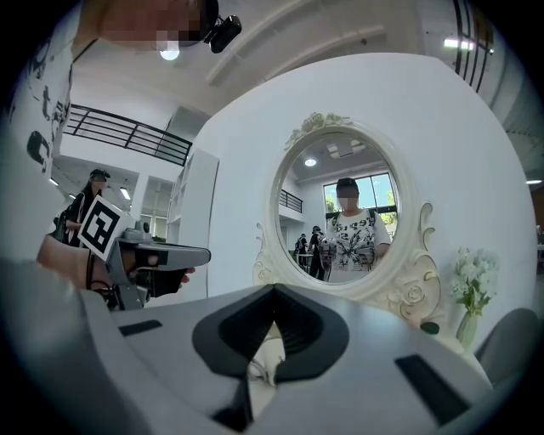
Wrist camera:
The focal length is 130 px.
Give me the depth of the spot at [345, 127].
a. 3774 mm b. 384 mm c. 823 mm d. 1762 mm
b

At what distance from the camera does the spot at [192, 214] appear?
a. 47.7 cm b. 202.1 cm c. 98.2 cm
c

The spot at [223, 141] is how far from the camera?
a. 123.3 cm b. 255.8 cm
a

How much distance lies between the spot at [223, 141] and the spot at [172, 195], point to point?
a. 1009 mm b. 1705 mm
a

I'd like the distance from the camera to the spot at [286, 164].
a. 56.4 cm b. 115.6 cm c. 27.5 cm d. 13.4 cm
a

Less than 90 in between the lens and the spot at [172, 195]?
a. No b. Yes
b

